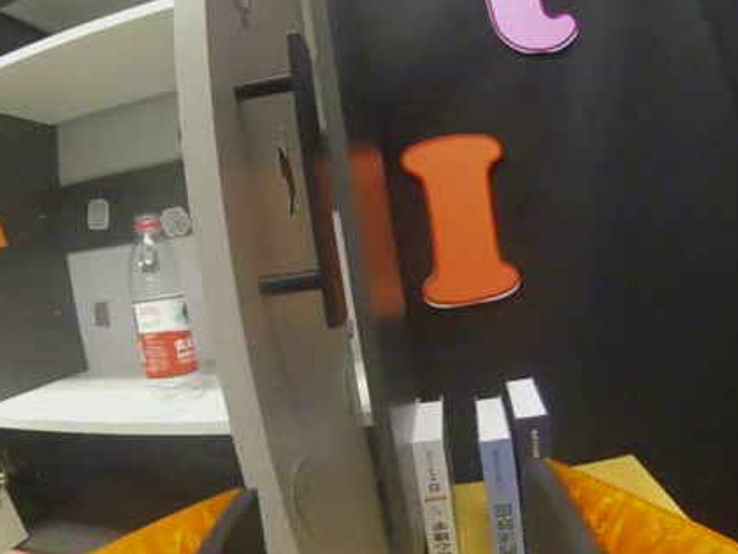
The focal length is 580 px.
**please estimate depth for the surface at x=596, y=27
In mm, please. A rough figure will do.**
848

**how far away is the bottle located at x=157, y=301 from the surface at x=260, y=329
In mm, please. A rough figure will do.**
425

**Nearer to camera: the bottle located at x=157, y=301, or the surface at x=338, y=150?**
surface at x=338, y=150

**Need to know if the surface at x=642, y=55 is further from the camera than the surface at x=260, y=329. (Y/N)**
Y.

